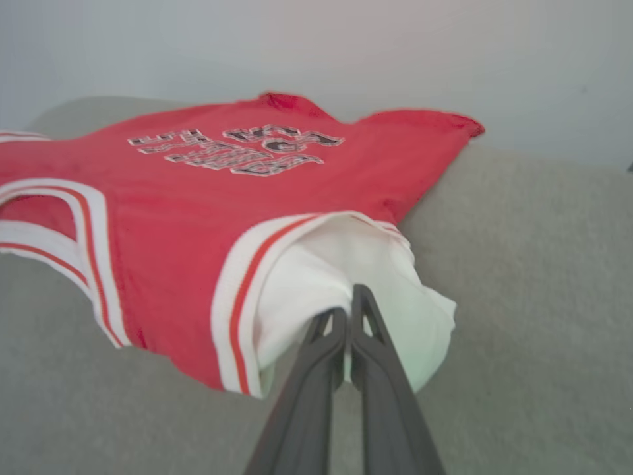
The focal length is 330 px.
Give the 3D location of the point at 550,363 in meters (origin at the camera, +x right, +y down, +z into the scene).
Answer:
(0.150, 0.082, 0.195)

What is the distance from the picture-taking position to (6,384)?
0.28 m

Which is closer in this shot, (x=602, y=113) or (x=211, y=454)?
(x=211, y=454)

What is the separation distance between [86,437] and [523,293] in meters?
0.33

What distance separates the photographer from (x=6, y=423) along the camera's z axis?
260 millimetres

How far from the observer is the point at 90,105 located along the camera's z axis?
20.63 inches

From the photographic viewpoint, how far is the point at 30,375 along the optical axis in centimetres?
27.3

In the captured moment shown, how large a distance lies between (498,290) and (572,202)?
0.12 metres

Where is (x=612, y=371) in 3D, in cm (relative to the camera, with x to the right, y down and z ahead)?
(18.7, 8.5, 18.7)

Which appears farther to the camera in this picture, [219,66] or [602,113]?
[219,66]

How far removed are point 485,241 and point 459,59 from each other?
0.28m

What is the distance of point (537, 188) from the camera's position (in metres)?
0.27

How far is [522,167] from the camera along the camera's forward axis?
292 millimetres

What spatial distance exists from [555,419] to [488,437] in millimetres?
42

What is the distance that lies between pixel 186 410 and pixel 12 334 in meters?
0.20

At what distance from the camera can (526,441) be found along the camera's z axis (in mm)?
178

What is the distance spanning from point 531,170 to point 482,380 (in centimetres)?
20.3

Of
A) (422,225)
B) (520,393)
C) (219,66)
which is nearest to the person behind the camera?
(520,393)

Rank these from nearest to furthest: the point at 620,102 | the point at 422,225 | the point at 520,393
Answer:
1. the point at 520,393
2. the point at 422,225
3. the point at 620,102

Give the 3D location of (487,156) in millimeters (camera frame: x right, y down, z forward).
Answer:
(169, -80, 308)

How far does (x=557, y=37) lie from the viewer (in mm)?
336

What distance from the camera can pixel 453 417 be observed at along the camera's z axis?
7.52 inches
